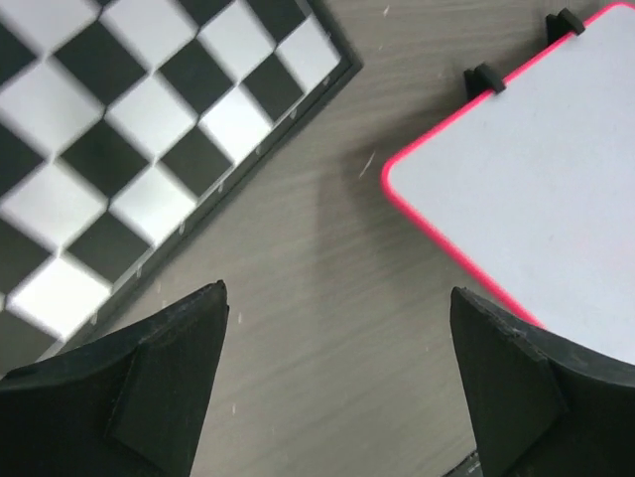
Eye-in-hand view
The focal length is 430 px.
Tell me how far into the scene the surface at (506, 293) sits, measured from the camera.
28.5 cm

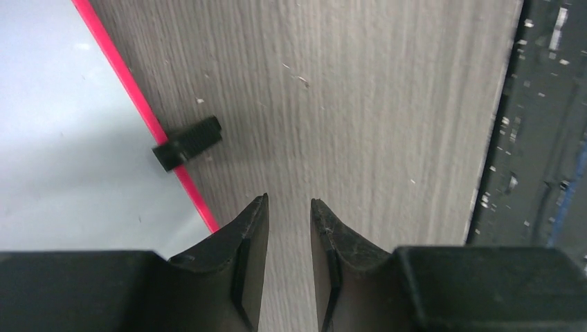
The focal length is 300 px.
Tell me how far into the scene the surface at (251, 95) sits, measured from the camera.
16.4 cm

